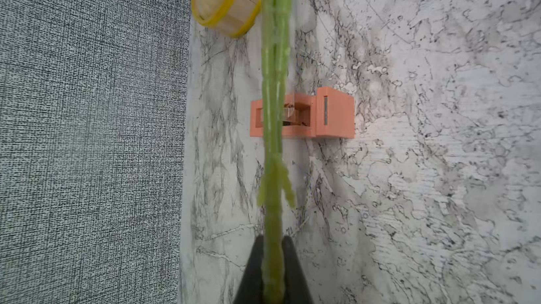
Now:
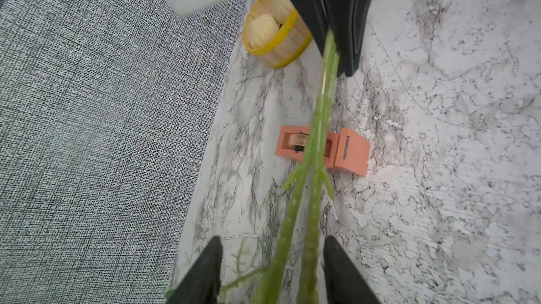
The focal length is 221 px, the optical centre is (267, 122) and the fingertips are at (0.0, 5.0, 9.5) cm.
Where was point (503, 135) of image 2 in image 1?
[510, 51]
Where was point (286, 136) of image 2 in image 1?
[257, 112]
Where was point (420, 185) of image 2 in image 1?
[418, 134]
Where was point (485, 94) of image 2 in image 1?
[481, 5]
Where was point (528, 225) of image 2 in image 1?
out of view
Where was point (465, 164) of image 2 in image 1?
[467, 96]
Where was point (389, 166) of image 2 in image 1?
[379, 120]
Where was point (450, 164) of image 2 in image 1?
[449, 100]
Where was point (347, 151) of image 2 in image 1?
[328, 114]
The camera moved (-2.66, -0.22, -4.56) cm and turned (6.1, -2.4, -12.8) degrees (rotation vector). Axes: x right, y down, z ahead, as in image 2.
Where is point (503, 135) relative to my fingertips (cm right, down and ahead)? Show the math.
In image 1: (510, 51)
Lens distortion: small
Corrected for the turn = (510, 51) rotated by (-6.1, 2.4, 12.8) degrees = (535, 131)
Disparity in x = 535 - 503 = 32 px
Pixels from centre = 535 - 267 = 268 px
Depth = (focal length * move right - pixels from centre * move ahead) / disparity = (221 * (-2.66) - 268 * (-4.56)) / 32 = (-587.86 - (-1222.08)) / 32 = 634.22 / 32 = 19.8 cm
Right of the camera = (x - centre x) * depth / focal length = (503 - 267) * 19.8 / 221 = 21.1 cm
Down from the camera = (y - centre y) * depth / focal length = (135 - 122) * 19.8 / 221 = 1.2 cm
From the fingertips = (right, down, depth) - fingertips = (21.1, 1.2, 19.8) - (0.0, 5.0, 9.5) = (21.1, -3.8, 10.3) cm
If I closed now, would that point be between the fingertips? no
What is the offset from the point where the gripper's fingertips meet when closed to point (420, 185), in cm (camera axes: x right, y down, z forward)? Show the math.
In image 1: (418, 134)
Lens distortion: small
Corrected for the turn = (418, 134) rotated by (-6.1, 2.4, 12.8) degrees = (426, 194)
Disparity in y = 194 - 185 = 9 px, too small to triangulate
Depth: about 23.0 cm
Right of the camera: about 15.8 cm
Down from the camera: about 6.1 cm
From the fingertips = (right, down, depth) - fingertips = (15.8, 6.1, 23.0) - (0.0, 5.0, 9.5) = (15.8, 1.1, 13.5) cm
If I closed now, would that point be between the fingertips? no
